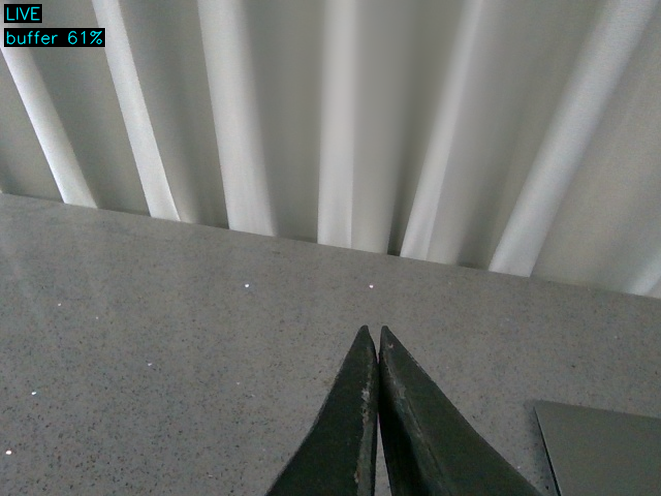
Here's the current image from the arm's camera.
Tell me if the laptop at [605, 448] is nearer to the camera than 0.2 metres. no
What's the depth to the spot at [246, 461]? The camera is separated from the spot at [246, 461] by 0.345 metres.
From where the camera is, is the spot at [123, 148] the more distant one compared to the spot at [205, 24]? yes
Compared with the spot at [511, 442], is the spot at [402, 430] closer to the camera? yes
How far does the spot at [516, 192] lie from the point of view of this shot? From the lens, the spot at [516, 192] is about 0.542 metres away.
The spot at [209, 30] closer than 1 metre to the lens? yes
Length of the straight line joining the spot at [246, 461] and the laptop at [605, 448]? The estimated distance from the laptop at [605, 448] to the spot at [246, 461] is 0.318 metres.
